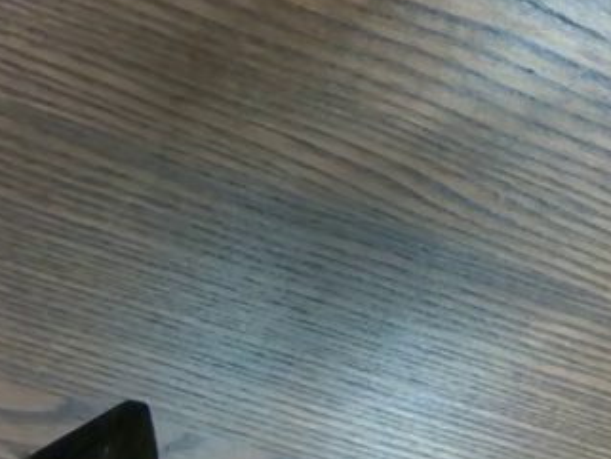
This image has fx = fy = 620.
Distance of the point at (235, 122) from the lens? 17.0 centimeters.
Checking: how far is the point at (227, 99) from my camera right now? 16.8 centimeters.
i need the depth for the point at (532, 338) 18.1 centimeters.
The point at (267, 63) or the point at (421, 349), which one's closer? The point at (267, 63).
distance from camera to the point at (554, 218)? 16.6 centimeters.
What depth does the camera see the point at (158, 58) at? 16.7 centimeters.
